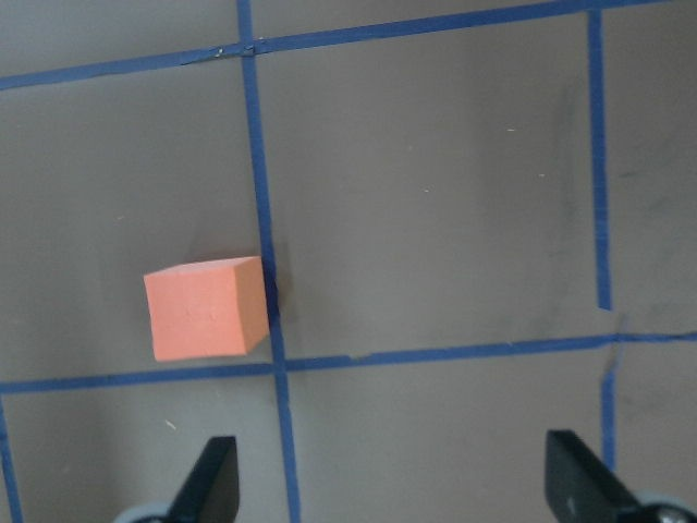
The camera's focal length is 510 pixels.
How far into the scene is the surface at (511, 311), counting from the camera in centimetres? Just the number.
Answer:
37.6
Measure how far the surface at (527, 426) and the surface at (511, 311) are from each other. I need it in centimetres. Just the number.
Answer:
9.1
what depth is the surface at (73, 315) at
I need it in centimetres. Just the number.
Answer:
40.3
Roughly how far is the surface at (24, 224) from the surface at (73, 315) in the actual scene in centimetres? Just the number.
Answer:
8.1
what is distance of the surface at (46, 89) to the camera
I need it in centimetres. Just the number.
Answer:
38.5
